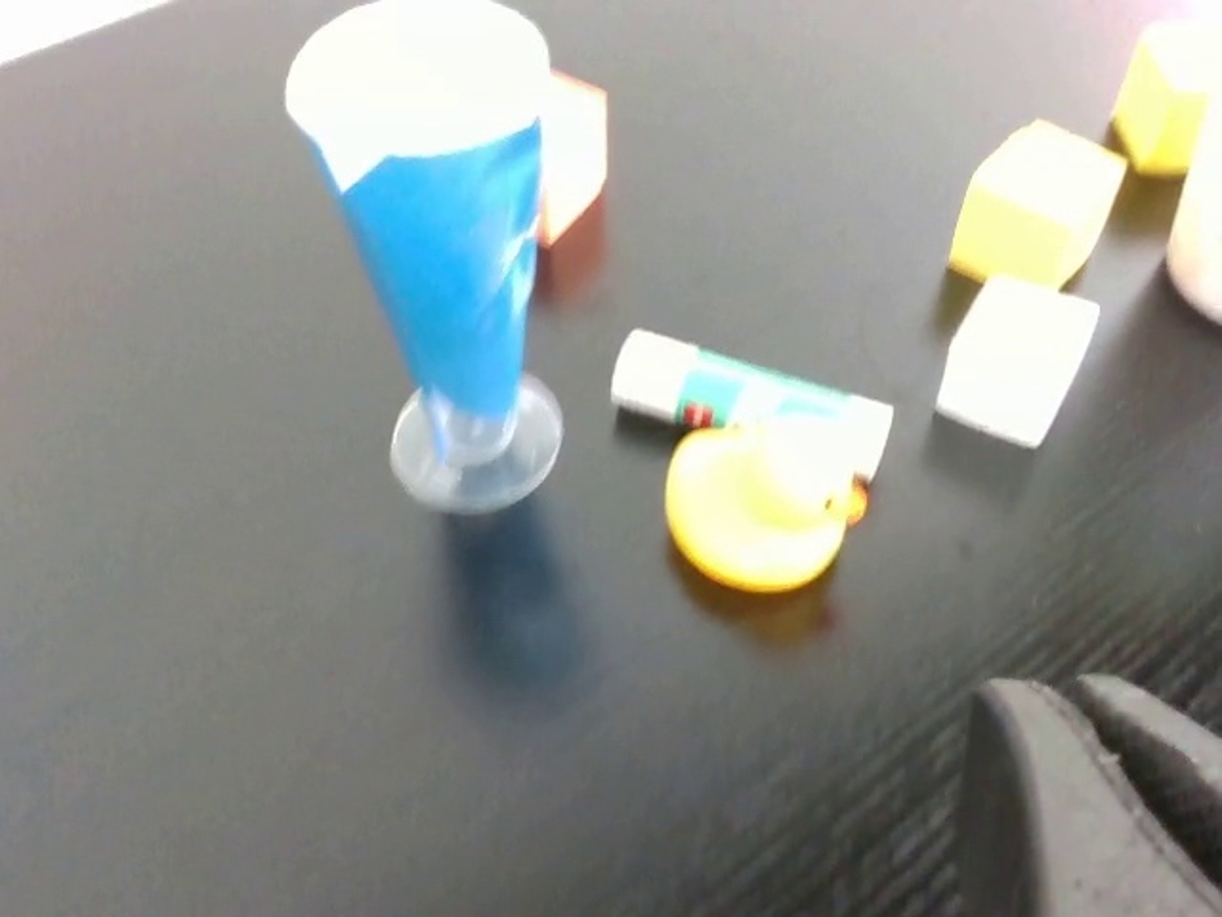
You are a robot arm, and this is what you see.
Input: In the image, which direction should the yellow block at [1041, 195] be nudged to increase its distance from the duck at [760, 495], left or right? Answer in JSON.
Output: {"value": "right"}
Input: If the yellow block at [1041, 195] tows the duck at [760, 495] behind it, which way is the pair heading in the image, left or right? Answer in JSON.
Output: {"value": "right"}
Input: If you rotated this photo by 180 degrees, would the duck at [760, 495] be the higher of the two, compared with the white cube at [1020, 344]? Answer in JSON.
Output: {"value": "yes"}
